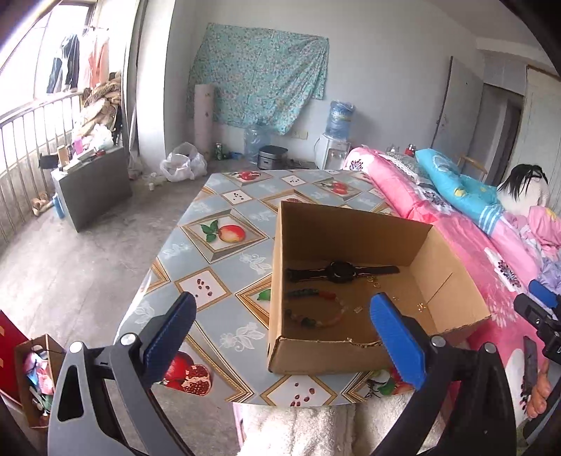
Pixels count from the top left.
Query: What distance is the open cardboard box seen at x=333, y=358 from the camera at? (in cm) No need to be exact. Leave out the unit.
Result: 18
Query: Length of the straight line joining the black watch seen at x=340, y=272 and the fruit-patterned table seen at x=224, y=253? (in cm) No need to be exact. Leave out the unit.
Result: 20
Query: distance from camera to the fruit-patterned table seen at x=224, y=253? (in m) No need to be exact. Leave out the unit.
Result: 0.38
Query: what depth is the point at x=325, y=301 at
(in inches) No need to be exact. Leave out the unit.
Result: 12
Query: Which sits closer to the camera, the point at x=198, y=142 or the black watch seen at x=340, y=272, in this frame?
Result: black watch seen at x=340, y=272
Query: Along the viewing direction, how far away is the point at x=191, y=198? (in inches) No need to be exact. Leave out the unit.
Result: 55
